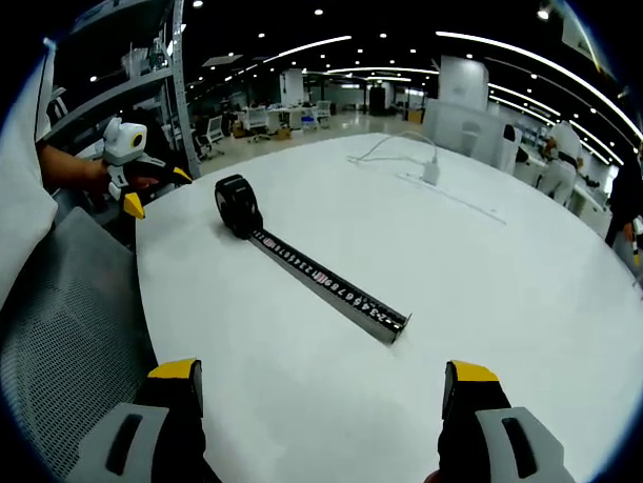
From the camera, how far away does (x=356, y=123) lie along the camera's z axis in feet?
13.981

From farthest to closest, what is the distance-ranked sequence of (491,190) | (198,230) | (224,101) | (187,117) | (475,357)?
(224,101)
(187,117)
(491,190)
(198,230)
(475,357)

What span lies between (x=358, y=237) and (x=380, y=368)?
0.596 feet

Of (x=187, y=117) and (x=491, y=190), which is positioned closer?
(x=491, y=190)

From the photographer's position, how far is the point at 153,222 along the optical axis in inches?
15.40

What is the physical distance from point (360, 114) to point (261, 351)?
5939 millimetres

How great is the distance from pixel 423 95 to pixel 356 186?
5662mm

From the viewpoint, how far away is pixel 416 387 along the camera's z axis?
0.143 m

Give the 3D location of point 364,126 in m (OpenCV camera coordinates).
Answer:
(0.871, -2.357, 4.082)

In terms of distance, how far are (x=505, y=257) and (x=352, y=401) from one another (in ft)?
1.026

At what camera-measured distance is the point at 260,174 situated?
51.1 cm

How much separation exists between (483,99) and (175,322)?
16.445 ft

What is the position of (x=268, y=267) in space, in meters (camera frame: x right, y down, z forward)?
(-0.063, 0.031, 0.260)

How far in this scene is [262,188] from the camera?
17.30 inches

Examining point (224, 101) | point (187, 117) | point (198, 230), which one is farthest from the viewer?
point (224, 101)

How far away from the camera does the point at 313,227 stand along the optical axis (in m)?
0.323

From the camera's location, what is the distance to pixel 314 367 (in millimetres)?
165

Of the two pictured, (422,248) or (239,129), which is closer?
(422,248)

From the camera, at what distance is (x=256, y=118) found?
3905 mm

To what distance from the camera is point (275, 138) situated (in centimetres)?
386.2

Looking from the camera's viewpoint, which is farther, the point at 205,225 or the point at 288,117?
the point at 288,117

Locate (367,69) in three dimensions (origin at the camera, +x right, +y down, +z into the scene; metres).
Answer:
(1.180, -4.502, 4.466)

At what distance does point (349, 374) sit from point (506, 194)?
647 mm
